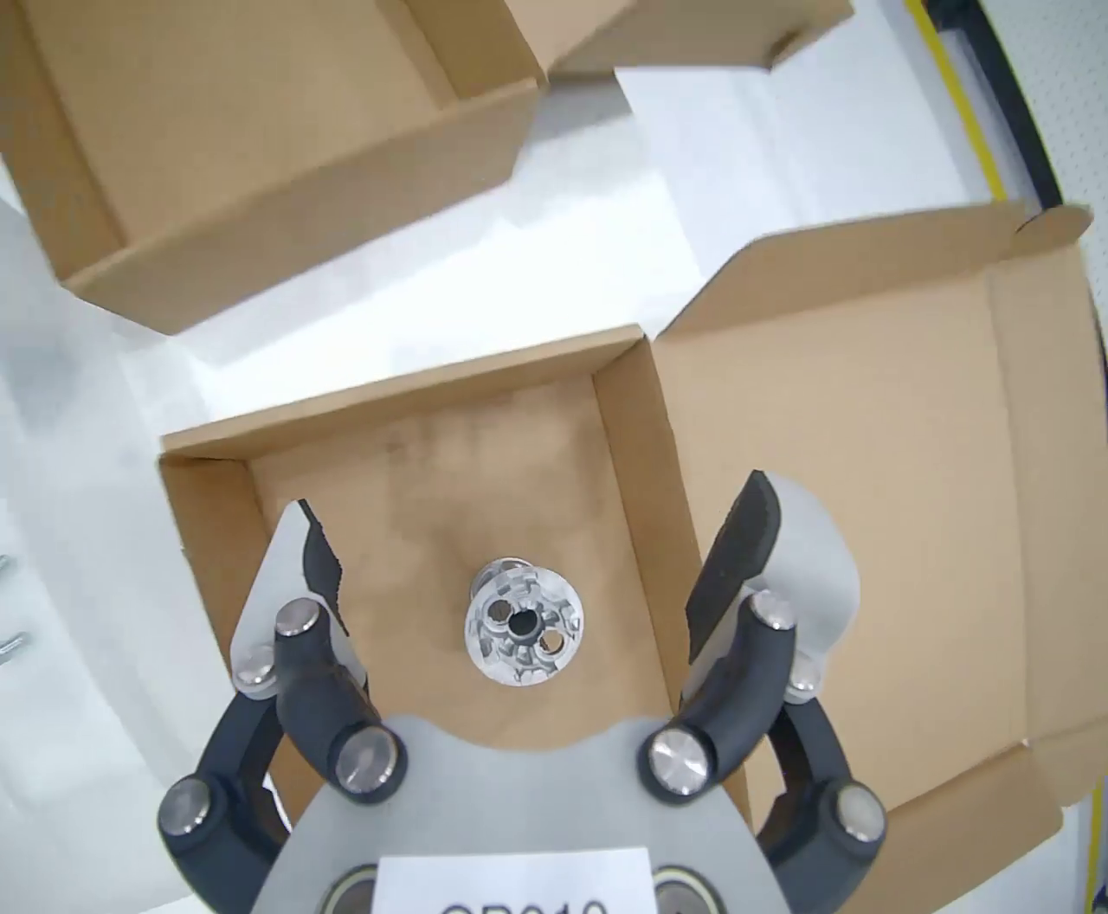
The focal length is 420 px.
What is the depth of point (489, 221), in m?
0.24
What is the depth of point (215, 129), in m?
0.22
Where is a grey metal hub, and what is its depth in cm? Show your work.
Pixel: (525, 620)
Endpoints: (515, 685), (533, 565)
Size in the image = √((533 - 515)² + (685 - 565)²) = 121 px
Physical size ≈ 5.6 cm
Depth = focal length × physical size / size in the image = 420 × 5.6 / 121 = 19.4 cm
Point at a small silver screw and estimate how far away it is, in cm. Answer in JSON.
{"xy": [675, 756], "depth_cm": 5.2}
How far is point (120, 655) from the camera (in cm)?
21.0
